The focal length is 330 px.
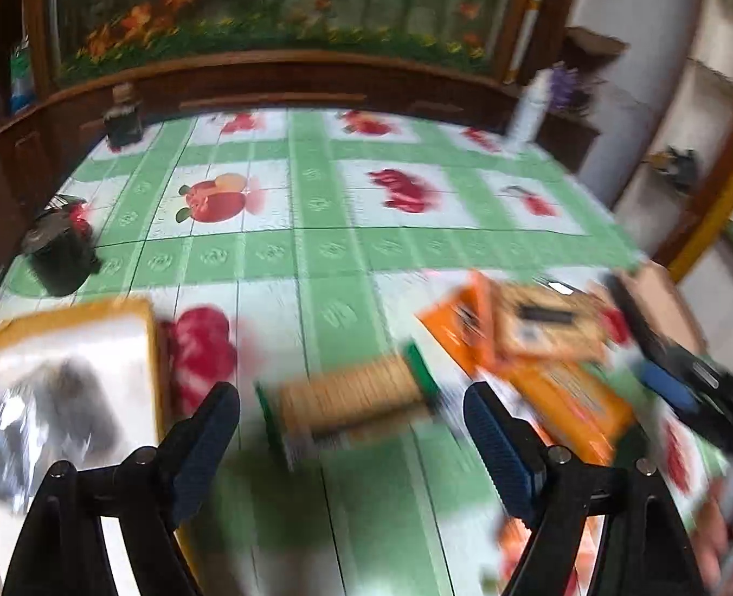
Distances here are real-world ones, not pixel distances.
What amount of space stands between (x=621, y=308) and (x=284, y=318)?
1.247 feet

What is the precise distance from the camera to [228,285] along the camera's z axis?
0.244 meters

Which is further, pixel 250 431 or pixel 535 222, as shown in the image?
pixel 535 222

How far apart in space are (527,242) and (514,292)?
15.6cm

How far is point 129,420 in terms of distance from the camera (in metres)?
0.161

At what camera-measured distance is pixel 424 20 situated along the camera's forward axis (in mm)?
932

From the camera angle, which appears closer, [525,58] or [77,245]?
[77,245]

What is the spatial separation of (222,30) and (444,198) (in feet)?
3.441

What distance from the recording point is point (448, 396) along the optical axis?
219 mm

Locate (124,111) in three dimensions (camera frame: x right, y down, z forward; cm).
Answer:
(-34.2, -26.6, 32.6)

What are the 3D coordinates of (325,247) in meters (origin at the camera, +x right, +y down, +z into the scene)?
(-0.036, -0.044, 0.288)

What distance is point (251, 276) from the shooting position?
25.4 centimetres

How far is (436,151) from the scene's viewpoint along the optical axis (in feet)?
1.501

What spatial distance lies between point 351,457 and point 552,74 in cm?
158.7

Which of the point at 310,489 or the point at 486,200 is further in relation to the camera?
the point at 486,200

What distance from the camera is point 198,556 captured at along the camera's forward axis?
125 mm

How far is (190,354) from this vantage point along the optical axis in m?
0.203

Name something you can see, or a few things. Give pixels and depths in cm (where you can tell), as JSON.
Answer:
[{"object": "silvery packet", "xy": [45, 418]}, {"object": "wooden cabinet", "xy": [300, 76], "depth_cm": 94.0}, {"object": "yellow-rimmed tray", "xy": [148, 342]}]
